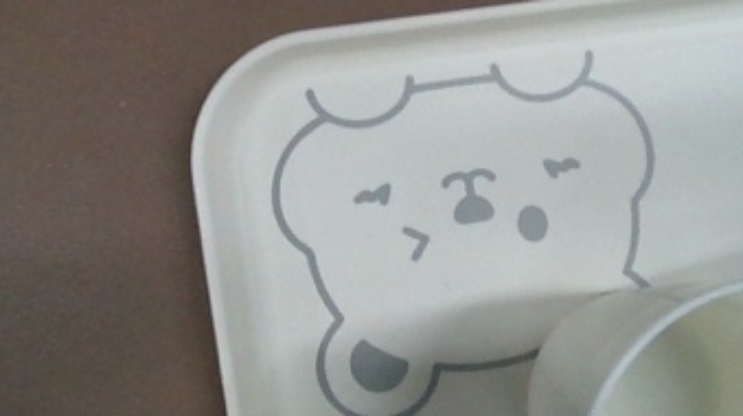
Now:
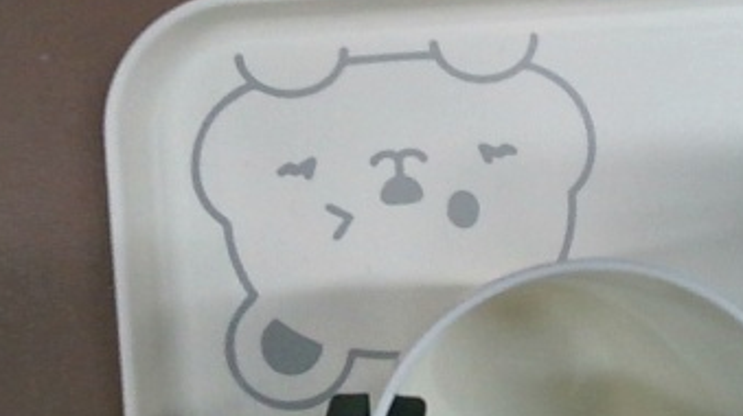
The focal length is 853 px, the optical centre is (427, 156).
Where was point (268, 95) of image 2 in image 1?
[340, 126]
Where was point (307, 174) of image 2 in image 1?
[383, 199]
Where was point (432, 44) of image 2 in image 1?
[493, 68]
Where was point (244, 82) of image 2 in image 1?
[316, 115]
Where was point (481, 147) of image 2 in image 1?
[545, 163]
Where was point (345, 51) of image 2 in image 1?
[410, 80]
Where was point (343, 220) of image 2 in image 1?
[419, 241]
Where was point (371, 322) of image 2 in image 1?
[453, 337]
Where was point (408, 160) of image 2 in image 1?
[478, 180]
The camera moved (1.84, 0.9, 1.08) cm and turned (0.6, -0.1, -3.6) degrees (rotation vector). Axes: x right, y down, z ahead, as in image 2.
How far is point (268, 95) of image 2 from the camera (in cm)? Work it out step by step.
Same point in image 1: (340, 126)
Lens distortion: small
Corrected for the turn = (340, 126) rotated by (-0.6, 0.1, 3.6) degrees = (343, 130)
Shift in x = 343 − 268 = 75 px
Pixels from centre = 343 − 427 = -84 px
Depth = (focal length × move right − pixels from centre × move ahead) ÷ shift = (853 × 1.84 − (-84) × 1.08) ÷ 75 = (1569.52 − (-90.72)) ÷ 75 = 1660.24 ÷ 75 = 22.1 cm
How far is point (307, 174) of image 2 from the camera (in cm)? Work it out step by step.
Same point in image 1: (383, 199)
Lens distortion: small
Corrected for the turn = (383, 199) rotated by (-0.6, 0.1, 3.6) degrees = (382, 205)
Shift in x = 382 − 307 = 75 px
Pixels from centre = 382 − 427 = -45 px
Depth = (focal length × move right − pixels from centre × move ahead) ÷ shift = (853 × 1.84 − (-45) × 1.08) ÷ 75 = (1569.52 − (-48.6)) ÷ 75 = 1618.12 ÷ 75 = 21.6 cm
